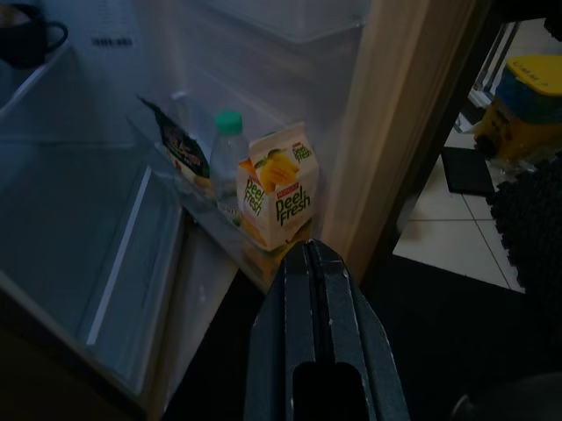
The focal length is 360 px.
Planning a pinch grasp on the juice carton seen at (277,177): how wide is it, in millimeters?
Best guess: 80 millimeters.
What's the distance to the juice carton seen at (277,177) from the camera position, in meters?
Roughly 0.324 meters from the viewpoint.
